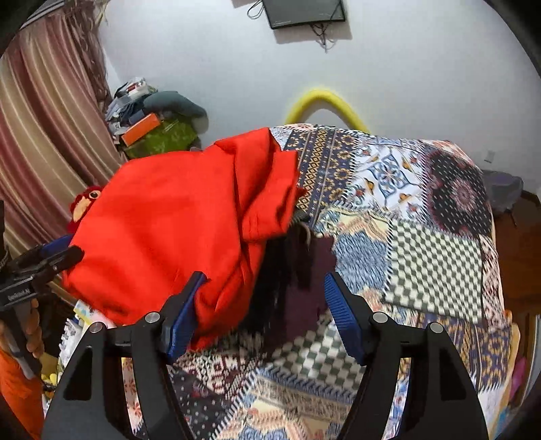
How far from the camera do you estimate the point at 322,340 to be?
26.3 centimetres

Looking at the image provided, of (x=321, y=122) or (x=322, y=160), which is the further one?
(x=321, y=122)

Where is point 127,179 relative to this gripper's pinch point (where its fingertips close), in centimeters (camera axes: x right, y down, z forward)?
(-16.9, -9.1, 8.3)

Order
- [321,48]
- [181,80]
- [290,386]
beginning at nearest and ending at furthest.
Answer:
[290,386]
[321,48]
[181,80]

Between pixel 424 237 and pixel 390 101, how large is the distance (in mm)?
992

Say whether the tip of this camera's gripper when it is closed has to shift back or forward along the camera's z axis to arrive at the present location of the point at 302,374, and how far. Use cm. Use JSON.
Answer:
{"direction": "forward", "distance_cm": 10.4}

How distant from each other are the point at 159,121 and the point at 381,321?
4.865 ft

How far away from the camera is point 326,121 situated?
115.9 cm

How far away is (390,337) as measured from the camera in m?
0.061

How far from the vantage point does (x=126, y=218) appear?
171 millimetres

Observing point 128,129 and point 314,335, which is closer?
point 314,335

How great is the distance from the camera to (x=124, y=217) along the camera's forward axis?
6.79 inches

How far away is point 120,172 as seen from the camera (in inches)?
8.92

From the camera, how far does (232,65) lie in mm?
1034

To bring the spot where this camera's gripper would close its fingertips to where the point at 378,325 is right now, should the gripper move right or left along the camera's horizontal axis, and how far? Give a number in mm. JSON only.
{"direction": "right", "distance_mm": 46}

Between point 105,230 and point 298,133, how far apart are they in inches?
21.44

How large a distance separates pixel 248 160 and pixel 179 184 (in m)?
0.074

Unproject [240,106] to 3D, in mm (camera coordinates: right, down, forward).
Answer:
(-163, -813, 1278)

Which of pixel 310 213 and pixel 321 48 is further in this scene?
pixel 321 48

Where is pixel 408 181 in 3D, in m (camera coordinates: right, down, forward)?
(0.350, -0.102, 0.411)

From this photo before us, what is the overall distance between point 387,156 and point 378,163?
3.7cm

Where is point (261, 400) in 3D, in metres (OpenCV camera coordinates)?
(-0.004, 0.247, 0.214)

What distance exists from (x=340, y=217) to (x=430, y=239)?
0.207 meters

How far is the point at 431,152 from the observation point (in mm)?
414

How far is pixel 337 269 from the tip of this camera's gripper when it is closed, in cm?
23.9

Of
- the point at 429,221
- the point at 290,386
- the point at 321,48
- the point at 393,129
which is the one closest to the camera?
the point at 290,386

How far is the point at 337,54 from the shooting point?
792mm
